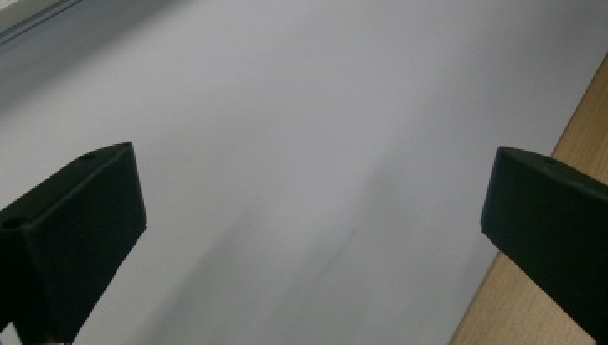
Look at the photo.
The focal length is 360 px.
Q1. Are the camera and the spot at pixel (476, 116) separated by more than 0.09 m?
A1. Yes

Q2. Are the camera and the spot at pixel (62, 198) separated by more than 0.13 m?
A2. No

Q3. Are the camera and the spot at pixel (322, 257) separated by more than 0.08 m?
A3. Yes

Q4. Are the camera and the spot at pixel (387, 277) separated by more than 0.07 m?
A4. Yes

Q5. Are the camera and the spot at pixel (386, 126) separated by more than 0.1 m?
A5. Yes

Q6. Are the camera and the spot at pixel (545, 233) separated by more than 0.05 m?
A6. Yes

